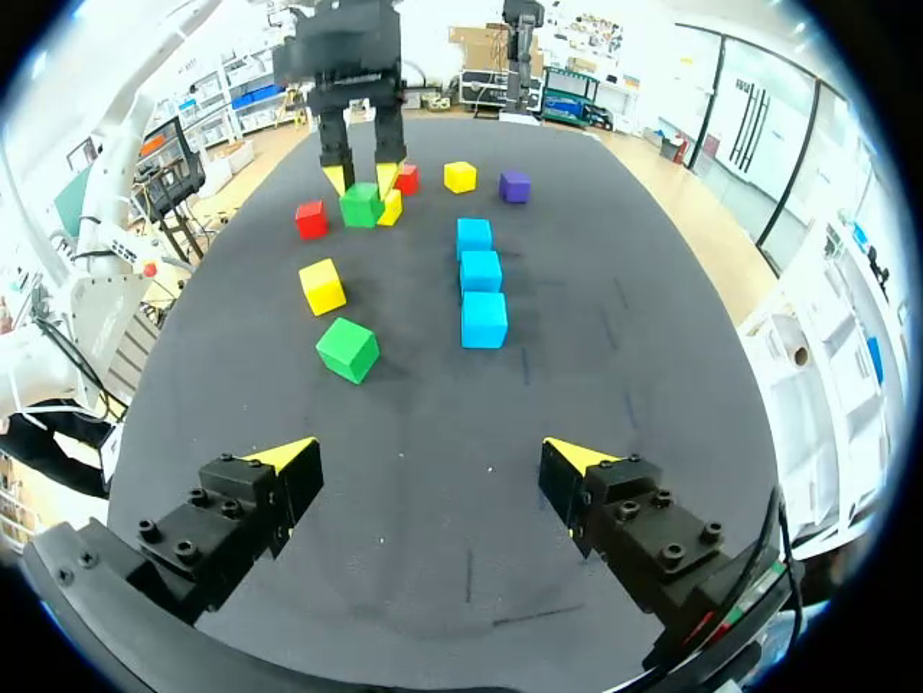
Q: If crop_x is updated from the red cube located at (309, 217)'s center x to the blue cube located at (485, 325)'s center x, does the crop move toward the left or right?
A: right
Q: Turn the picture a quarter turn counterclockwise: would the blue cube located at (485, 325) be above or below the red cube located at (309, 217)?
A: above
Q: Towing the blue cube located at (485, 325) and the purple cube located at (514, 184) away from the lens together, is the blue cube located at (485, 325) the trailing one?
A: yes
